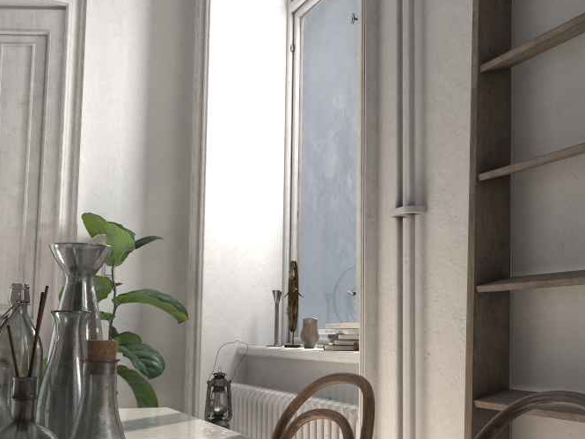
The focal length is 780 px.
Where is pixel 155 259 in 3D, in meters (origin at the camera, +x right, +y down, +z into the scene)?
(-0.78, 0.23, 4.42)

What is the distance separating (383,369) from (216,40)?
2578 mm

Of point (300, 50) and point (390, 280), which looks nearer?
point (390, 280)

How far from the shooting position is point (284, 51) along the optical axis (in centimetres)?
451

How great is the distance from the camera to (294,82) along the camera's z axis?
4.44 metres

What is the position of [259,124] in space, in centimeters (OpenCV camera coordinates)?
(-19, -53, 439)

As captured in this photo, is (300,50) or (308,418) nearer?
(308,418)

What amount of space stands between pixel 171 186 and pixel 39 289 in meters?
0.93

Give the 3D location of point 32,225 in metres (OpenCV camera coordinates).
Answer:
(-1.41, 0.03, 4.26)

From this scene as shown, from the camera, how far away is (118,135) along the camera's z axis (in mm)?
4433

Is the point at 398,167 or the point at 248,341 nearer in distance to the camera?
the point at 398,167

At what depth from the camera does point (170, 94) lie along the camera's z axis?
4.59 meters

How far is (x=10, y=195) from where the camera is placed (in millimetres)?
4292

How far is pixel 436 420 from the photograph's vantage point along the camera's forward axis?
80.7 inches

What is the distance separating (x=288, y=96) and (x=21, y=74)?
4.91ft

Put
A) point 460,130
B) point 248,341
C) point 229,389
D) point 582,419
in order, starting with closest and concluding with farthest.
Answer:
point 582,419 → point 460,130 → point 229,389 → point 248,341

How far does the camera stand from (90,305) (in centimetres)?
143

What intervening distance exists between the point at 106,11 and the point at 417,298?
10.0 feet

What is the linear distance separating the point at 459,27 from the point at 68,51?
2866mm

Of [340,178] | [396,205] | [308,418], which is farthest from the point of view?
[340,178]

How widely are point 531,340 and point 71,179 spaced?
3135 mm

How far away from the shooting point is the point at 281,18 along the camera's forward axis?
4.53 metres

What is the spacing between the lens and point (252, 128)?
172 inches
